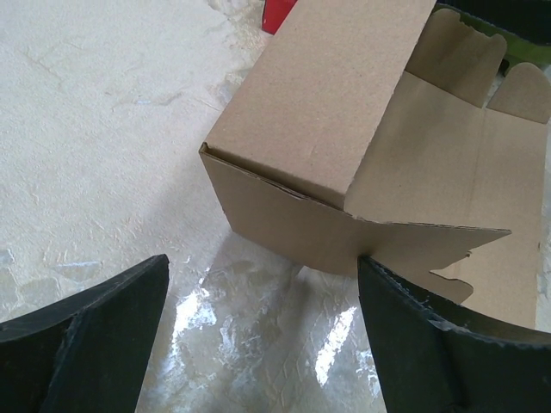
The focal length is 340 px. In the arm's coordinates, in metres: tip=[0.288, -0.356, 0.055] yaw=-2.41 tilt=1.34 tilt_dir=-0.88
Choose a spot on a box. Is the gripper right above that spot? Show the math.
Box: pixel (350, 148)
Going straight down, the gripper lands at: (252, 290)
Error right in the image ≈ 0.018 m
Error up in the image ≈ 0.014 m
Image right, in the arm's axes = (cos(yaw), sin(yaw)) = (cos(-2.41), sin(-2.41)) = (-0.744, -0.668)
Image up, in the arm's axes = (-sin(yaw), cos(yaw)) = (0.668, -0.744)
Move = error right × image right + error up × image up = 0.018 × (-0.744, -0.668) + 0.014 × (0.668, -0.744) = (-0.004, -0.022) m
New position = tip + move = (0.288, -0.356) + (-0.004, -0.022) = (0.284, -0.378) m
Distance to move = √((-0.004)² + (-0.022)²) = 0.022 m
Lined up (within 0.02 m)? 0.022 ≥ 0.02, so no
